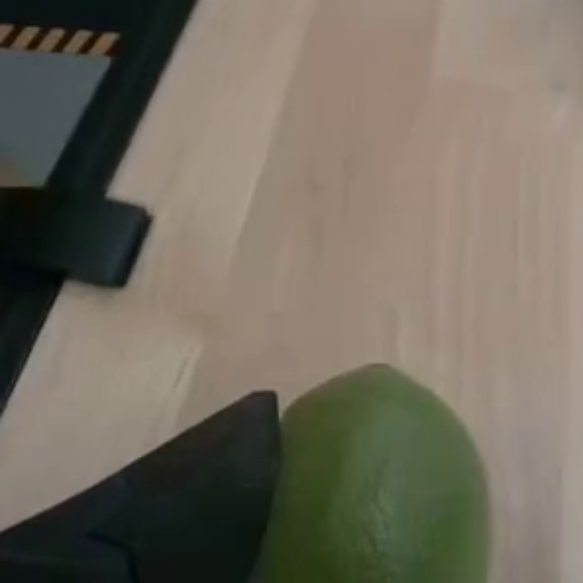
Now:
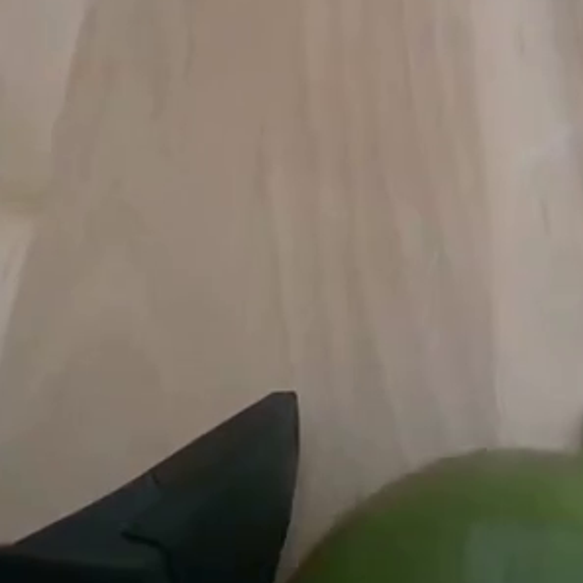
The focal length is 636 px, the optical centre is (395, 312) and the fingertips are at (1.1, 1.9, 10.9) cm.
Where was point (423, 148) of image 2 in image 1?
[521, 331]
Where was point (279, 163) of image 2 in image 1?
[405, 325]
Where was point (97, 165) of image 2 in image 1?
[259, 301]
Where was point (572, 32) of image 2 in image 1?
out of view
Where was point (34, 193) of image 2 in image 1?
[207, 314]
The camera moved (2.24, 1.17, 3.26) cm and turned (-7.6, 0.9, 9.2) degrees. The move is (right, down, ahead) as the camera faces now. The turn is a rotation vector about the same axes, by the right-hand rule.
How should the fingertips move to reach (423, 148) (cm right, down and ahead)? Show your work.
Match in image 1: (521, 331)
Lens distortion: small
Without the rotation = (521, 331) rotated by (7.6, -0.9, -9.2) degrees = (506, 227)
Disparity in x = 506 - 423 = 83 px
Pixels from centre = 506 - 395 = 111 px
Depth = (focal length * move right - pixels from centre * move ahead) / disparity = (636 * 2.24 - 111 * 3.26) / 83 = (1424.64 - 361.86) / 83 = 1062.78 / 83 = 12.8 cm
Right of the camera = (x - centre x) * depth / focal length = (423 - 395) * 12.8 / 636 = 0.6 cm
Down from the camera = (y - centre y) * depth / focal length = (148 - 312) * 12.8 / 636 = -3.3 cm
From the fingertips = (right, down, depth) - fingertips = (0.6, -3.3, 12.8) - (1.1, 1.9, 10.9) = (-0.5, -5.2, 1.9) cm
Between the fingers? no
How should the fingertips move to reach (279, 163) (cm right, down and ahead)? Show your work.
Match in image 1: (405, 325)
Lens distortion: small
Without the rotation = (405, 325) rotated by (7.6, -0.9, -9.2) degrees = (390, 240)
Disparity in x = 390 - 279 = 111 px
Pixels from centre = 390 - 395 = -5 px
Depth = (focal length * move right - pixels from centre * move ahead) / disparity = (636 * 2.24 - (-5) * 3.26) / 111 = (1424.64 - (-16.3)) / 111 = 1440.94 / 111 = 13.0 cm
Right of the camera = (x - centre x) * depth / focal length = (279 - 395) * 13.0 / 636 = -2.4 cm
Down from the camera = (y - centre y) * depth / focal length = (163 - 312) * 13.0 / 636 = -3.0 cm
From the fingertips = (right, down, depth) - fingertips = (-2.4, -3.0, 13.0) - (1.1, 1.9, 10.9) = (-3.5, -4.9, 2.1) cm
Between the fingers? no
